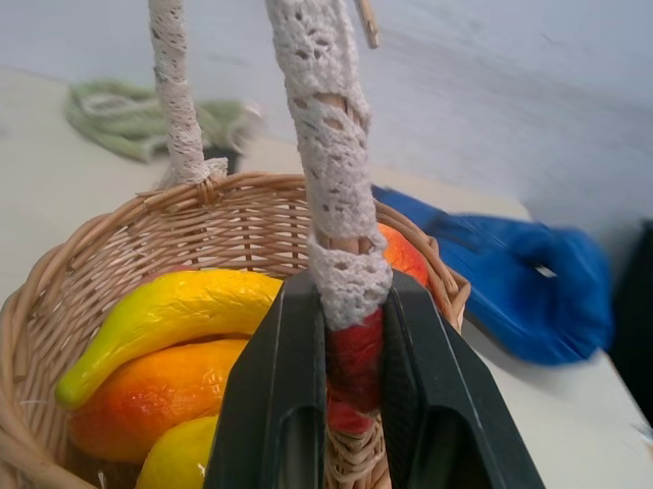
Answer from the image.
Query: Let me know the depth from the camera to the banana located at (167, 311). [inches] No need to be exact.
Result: 7
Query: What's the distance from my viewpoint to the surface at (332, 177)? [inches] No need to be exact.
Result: 3
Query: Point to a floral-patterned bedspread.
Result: No floral-patterned bedspread in view.
